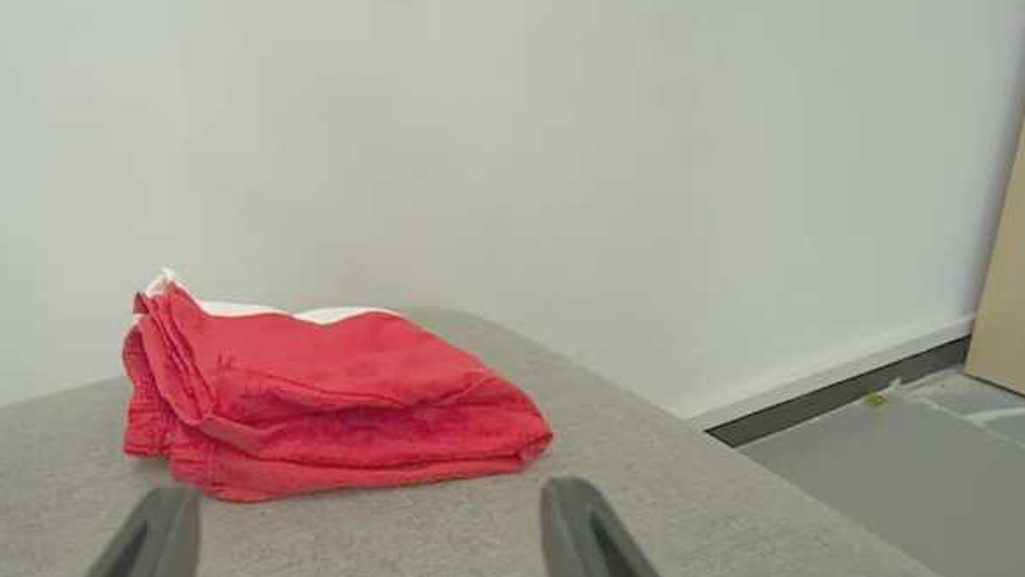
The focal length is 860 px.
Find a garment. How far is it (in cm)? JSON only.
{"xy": [285, 406], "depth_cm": 33.7}
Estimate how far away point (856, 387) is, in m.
1.035
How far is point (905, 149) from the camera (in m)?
0.903
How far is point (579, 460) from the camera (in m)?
0.370
